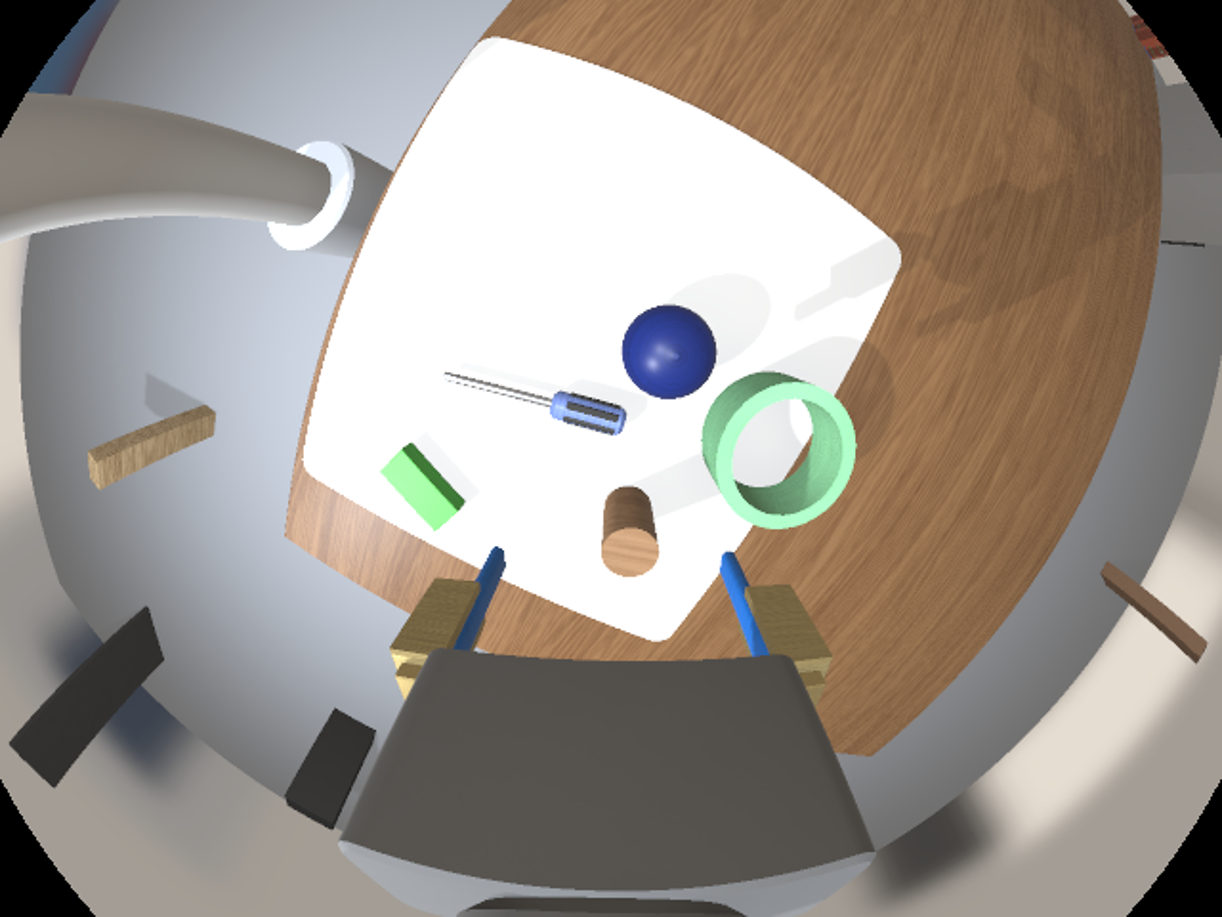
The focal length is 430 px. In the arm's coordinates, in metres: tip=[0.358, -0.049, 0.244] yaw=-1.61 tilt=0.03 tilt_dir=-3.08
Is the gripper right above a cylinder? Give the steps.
Cylinder: at (629, 533)
Spot straight below the gripper: (614, 445)
Error right in the image ≈ 0.009 m
Error up in the image ≈ -0.034 m
Image right, in the arm's axes = (cos(yaw), sin(yaw)) = (cos(-1.61), sin(-1.61)) = (-0.039, -0.999)
Image up, in the arm's axes = (-sin(yaw), cos(yaw)) = (0.999, -0.039)
Move = error right * image right + error up * image up = 0.009 * (-0.039, -0.999) + (-0.034) * (0.999, -0.039) = (-0.034, -0.008) m
Goal = tip + move = (0.358, -0.049) + (-0.034, -0.008) = (0.324, -0.057) m
Distance to move = sqrt((-0.034)^2 + (-0.008)^2) = 0.035 m
Lined up (within 0.02 m)? 0.035 >= 0.02, so no
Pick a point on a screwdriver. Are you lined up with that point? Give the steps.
Screwdriver: at (560, 407)
Spot straight below the gripper: (614, 445)
Error right in the image ≈ -0.034 m
Error up in the image ≈ 0.031 m
Image right, in the arm's axes = (cos(yaw), sin(yaw)) = (cos(-1.61), sin(-1.61)) = (-0.039, -0.999)
Image up, in the arm's axes = (-sin(yaw), cos(yaw)) = (0.999, -0.039)
Move = error right * image right + error up * image up = -0.034 * (-0.039, -0.999) + 0.031 * (0.999, -0.039) = (0.032, 0.033) m
Goal = tip + move = (0.358, -0.049) + (0.032, 0.033) = (0.390, -0.016) m
Distance to move = sqrt(0.032^2 + 0.033^2) = 0.046 m
Lined up (within 0.02 m)? 0.046 >= 0.02, so no
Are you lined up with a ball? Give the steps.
Ball: at (669, 352)
Spot straight below the gripper: (614, 445)
Error right in the image ≈ 0.028 m
Error up in the image ≈ 0.069 m
Image right, in the arm's axes = (cos(yaw), sin(yaw)) = (cos(-1.61), sin(-1.61)) = (-0.039, -0.999)
Image up, in the arm's axes = (-sin(yaw), cos(yaw)) = (0.999, -0.039)
Move = error right * image right + error up * image up = 0.028 * (-0.039, -0.999) + 0.069 * (0.999, -0.039) = (0.068, -0.031) m
Goal = tip + move = (0.358, -0.049) + (0.068, -0.031) = (0.426, -0.080) m
Distance to move = sqrt(0.068^2 + (-0.031)^2) = 0.075 m
Lined up (within 0.02 m)? 0.075 >= 0.02, so no
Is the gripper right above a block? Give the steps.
Block: at (422, 486)
Spot straight below the gripper: (614, 445)
Error right in the image ≈ -0.137 m
Error up in the image ≈ -0.026 m
Image right, in the arm's axes = (cos(yaw), sin(yaw)) = (cos(-1.61), sin(-1.61)) = (-0.039, -0.999)
Image up, in the arm's axes = (-sin(yaw), cos(yaw)) = (0.999, -0.039)
Move = error right * image right + error up * image up = -0.137 * (-0.039, -0.999) + (-0.026) * (0.999, -0.039) = (-0.021, 0.138) m
Goal = tip + move = (0.358, -0.049) + (-0.021, 0.138) = (0.337, 0.089) m
Distance to move = sqrt((-0.021)^2 + 0.138^2) = 0.140 m
Lined up (within 0.02 m)? 0.140 >= 0.02, so no
